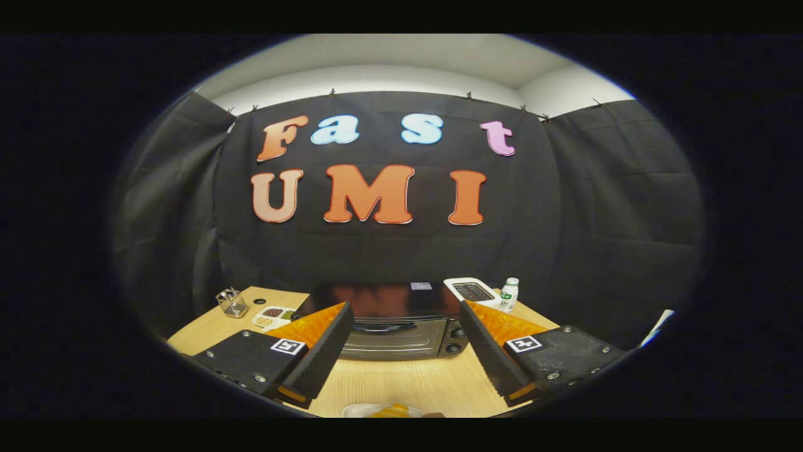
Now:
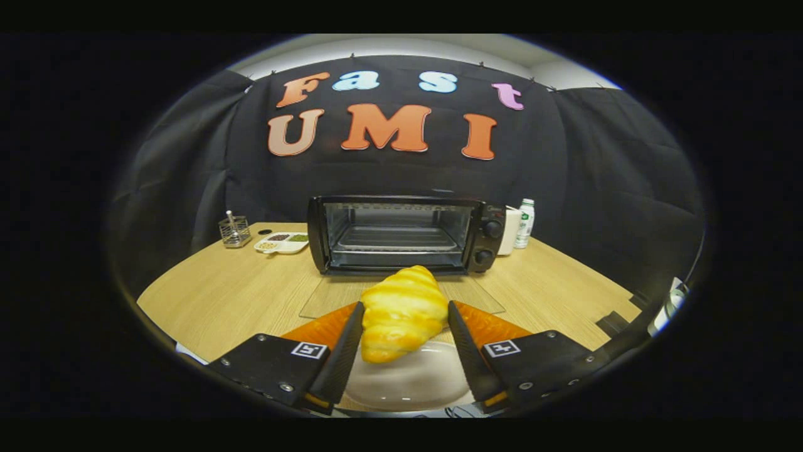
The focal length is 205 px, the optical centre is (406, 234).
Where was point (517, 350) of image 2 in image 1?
on the gripper
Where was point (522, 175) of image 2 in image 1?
[511, 238]
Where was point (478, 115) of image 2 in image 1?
[465, 172]
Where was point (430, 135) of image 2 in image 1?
[414, 202]
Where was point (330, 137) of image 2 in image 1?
[312, 205]
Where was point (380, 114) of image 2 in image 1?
[361, 179]
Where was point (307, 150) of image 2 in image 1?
[290, 219]
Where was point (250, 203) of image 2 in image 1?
[244, 264]
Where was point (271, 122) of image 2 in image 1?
[253, 179]
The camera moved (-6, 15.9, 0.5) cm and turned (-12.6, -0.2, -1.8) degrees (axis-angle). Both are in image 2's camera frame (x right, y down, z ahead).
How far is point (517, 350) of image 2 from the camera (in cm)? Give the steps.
In image 1: it moves with the camera, so can't triangulate
Depth by eye ≈ 6.4 cm
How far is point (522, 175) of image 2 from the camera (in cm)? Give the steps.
In image 1: (511, 238)
Lens distortion: too large to triangulate
Depth by eye ≈ 84.8 cm
